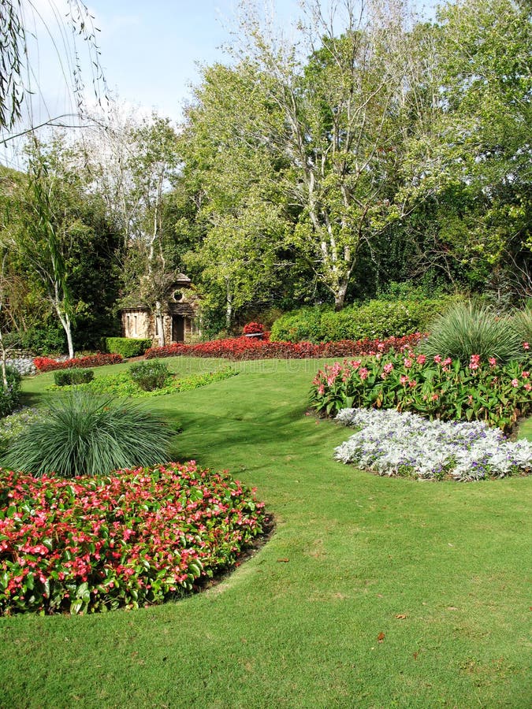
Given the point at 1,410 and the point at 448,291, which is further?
the point at 448,291

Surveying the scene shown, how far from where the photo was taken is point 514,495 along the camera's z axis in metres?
5.20

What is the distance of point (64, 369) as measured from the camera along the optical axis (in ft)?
68.8

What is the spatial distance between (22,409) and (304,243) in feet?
37.9

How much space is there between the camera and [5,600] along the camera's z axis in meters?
3.19

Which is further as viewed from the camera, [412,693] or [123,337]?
[123,337]

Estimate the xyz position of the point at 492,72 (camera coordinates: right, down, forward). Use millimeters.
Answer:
(7024, -8749, 16828)

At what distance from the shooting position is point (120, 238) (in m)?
28.5

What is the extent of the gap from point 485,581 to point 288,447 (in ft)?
12.9

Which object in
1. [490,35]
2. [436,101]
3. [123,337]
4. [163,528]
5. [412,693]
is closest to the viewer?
[412,693]

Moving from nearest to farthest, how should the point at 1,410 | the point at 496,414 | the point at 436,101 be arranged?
the point at 496,414 → the point at 1,410 → the point at 436,101

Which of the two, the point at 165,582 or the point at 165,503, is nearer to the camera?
the point at 165,582

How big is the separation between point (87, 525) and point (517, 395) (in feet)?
20.6

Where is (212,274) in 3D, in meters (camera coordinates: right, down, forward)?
(-2.21, -3.29, 22.31)

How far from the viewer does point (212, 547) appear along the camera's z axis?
12.9 ft

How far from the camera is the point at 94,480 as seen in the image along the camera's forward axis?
15.6ft

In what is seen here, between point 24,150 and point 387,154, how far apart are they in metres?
18.7

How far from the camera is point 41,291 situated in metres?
23.0

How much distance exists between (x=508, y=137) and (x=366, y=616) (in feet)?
54.9

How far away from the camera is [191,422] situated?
8.83 metres

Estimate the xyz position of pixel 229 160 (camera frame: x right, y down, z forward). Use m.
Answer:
(-1.39, -7.46, 20.81)

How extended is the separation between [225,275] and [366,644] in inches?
733

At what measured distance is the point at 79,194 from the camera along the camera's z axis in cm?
2672
